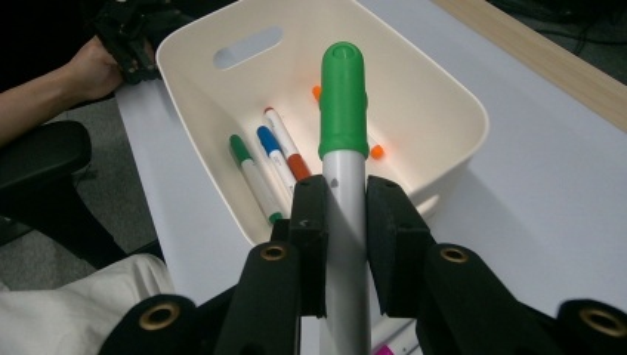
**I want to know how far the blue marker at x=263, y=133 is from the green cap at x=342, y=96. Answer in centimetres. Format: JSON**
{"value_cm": 28.4}

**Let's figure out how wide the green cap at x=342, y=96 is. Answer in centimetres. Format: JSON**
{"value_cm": 1.7}

